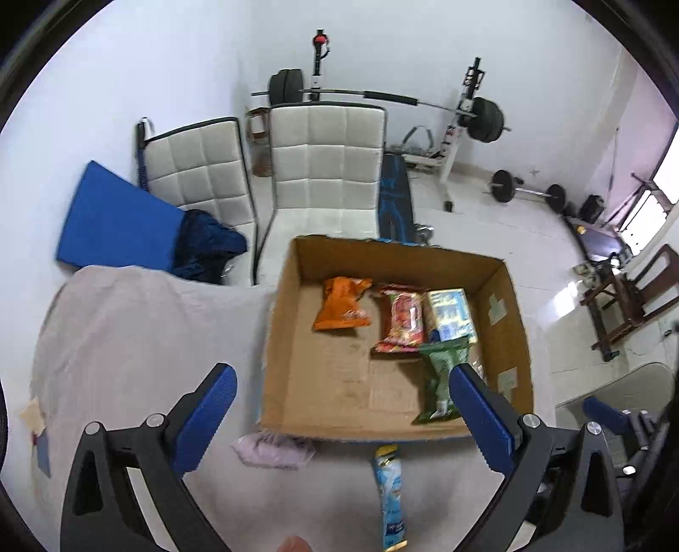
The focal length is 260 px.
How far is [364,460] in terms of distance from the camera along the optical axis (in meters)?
0.296

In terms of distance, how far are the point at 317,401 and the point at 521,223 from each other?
83.38 inches

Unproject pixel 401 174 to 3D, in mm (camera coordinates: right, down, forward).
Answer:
(379, -720, 1509)

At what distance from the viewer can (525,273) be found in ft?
4.615

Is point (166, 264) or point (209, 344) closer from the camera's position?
point (209, 344)

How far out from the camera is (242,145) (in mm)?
711

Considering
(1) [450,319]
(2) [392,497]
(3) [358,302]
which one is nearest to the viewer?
(2) [392,497]

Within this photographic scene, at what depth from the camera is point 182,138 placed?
0.621 metres

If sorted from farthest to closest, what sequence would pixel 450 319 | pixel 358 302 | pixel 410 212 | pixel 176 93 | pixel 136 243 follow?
pixel 410 212 → pixel 176 93 → pixel 136 243 → pixel 358 302 → pixel 450 319

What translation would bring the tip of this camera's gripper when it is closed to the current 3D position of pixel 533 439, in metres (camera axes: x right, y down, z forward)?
(0.058, 0.011, -0.078)

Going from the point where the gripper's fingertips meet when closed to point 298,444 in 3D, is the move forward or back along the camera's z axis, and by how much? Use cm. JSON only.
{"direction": "forward", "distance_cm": 15.4}

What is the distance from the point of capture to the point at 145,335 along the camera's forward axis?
1.167 ft

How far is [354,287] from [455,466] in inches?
12.37

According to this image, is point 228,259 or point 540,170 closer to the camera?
point 228,259

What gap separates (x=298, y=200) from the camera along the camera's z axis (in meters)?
0.936

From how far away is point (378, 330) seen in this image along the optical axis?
0.393 metres

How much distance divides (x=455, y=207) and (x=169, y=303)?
181.3cm

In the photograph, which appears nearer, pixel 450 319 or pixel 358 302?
pixel 450 319

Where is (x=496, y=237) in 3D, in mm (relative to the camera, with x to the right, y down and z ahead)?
(1065, -347, 1551)

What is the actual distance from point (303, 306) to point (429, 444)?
28.3 cm

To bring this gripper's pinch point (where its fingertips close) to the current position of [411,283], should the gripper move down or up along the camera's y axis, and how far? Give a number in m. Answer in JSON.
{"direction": "up", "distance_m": 0.042}

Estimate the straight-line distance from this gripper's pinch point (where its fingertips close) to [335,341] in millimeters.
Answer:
252

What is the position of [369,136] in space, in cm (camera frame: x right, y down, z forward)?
(9.2, -49.2, 74.5)

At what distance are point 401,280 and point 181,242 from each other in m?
0.725

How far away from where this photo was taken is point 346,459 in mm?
296

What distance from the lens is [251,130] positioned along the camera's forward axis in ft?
4.806

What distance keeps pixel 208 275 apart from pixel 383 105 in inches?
63.56
